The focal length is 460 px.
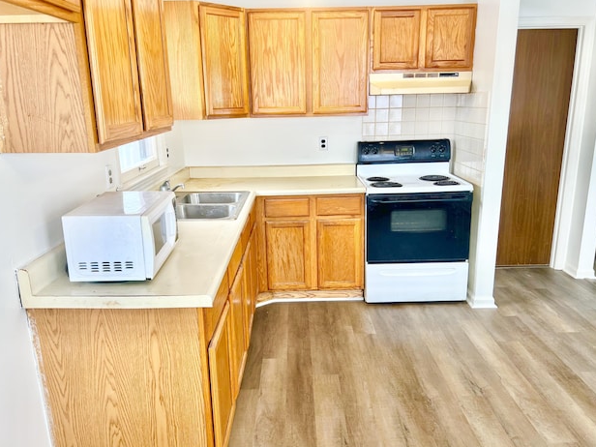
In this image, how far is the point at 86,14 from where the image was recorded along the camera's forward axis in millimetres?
1353

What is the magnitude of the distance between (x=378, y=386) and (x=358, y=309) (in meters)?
0.97

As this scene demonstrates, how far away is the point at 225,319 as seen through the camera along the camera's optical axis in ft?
6.63

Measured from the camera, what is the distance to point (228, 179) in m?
3.79

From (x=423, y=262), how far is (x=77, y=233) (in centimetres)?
251

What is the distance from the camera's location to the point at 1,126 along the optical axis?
4.72 feet

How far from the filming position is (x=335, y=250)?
3.50m

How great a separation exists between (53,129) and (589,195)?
3998 mm

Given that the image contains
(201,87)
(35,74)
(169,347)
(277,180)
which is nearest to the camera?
(35,74)

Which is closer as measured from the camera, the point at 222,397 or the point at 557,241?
the point at 222,397

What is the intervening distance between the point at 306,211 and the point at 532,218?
2154mm

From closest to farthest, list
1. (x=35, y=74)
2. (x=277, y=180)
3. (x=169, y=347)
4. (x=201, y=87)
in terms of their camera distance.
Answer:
(x=35, y=74), (x=169, y=347), (x=201, y=87), (x=277, y=180)

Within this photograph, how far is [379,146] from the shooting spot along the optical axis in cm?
376

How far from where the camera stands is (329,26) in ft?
11.0

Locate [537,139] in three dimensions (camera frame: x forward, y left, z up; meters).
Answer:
(3.97, -2.06, 0.72)

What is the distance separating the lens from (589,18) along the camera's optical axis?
3650 mm

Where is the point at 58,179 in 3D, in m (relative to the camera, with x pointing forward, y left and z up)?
(1.79, 0.93, 0.17)

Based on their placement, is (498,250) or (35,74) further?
(498,250)

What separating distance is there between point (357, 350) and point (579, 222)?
244 cm

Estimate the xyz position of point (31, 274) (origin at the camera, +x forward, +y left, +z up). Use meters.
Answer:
(1.57, 0.90, -0.17)

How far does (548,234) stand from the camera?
416 cm

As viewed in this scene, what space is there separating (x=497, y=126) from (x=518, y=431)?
6.37ft

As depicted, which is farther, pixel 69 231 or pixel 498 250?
pixel 498 250
